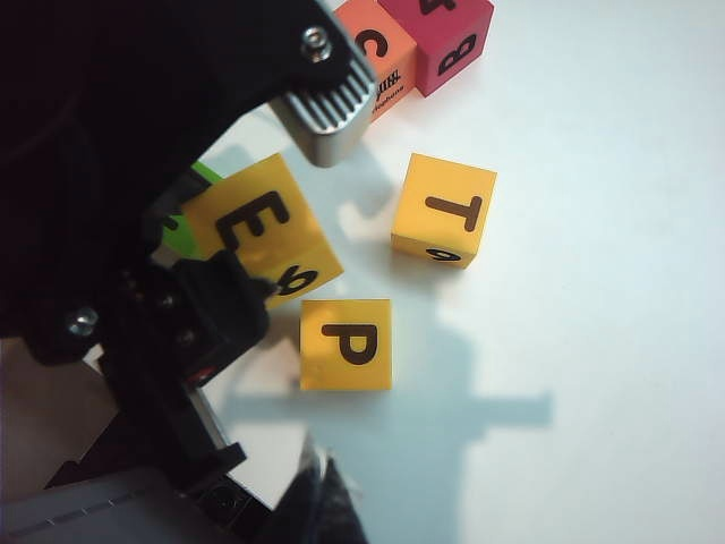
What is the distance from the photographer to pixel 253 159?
1.176ft

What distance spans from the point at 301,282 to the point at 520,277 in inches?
6.17

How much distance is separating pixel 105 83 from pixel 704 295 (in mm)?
350

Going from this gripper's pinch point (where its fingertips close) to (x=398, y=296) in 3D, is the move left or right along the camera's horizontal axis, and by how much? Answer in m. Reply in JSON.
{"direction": "right", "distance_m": 0.028}

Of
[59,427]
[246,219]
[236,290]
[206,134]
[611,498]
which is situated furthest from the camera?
[59,427]

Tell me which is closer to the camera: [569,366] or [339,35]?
[339,35]

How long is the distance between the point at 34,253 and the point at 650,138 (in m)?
0.359

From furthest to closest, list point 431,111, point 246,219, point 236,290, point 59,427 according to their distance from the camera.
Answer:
point 59,427
point 431,111
point 246,219
point 236,290

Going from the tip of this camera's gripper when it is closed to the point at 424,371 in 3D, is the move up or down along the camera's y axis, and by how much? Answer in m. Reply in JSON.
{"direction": "down", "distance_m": 0.027}

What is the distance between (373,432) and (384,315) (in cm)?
8.6

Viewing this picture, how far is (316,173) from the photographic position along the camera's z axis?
35.4 centimetres

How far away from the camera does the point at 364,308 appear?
0.288 metres

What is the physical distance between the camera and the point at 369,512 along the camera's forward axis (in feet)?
1.040

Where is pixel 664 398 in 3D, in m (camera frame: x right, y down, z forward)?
(0.182, 0.079, 0.319)

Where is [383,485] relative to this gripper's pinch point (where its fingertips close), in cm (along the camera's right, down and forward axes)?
(1.8, 9.6, 22.4)

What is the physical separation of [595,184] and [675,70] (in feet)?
0.324

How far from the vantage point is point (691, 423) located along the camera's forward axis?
0.316 metres

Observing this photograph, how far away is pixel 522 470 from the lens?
1.038 ft

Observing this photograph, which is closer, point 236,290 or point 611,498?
point 236,290

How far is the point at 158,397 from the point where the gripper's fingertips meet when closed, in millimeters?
58

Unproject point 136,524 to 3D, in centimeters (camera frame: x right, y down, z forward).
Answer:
(-31.9, 34.8, 71.0)

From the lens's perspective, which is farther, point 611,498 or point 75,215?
point 611,498

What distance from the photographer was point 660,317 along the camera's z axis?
327mm

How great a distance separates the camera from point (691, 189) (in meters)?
0.338

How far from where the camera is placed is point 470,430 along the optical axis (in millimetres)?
322

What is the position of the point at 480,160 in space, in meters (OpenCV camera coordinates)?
(0.076, -0.075, 0.350)

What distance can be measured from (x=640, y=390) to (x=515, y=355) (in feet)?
0.255
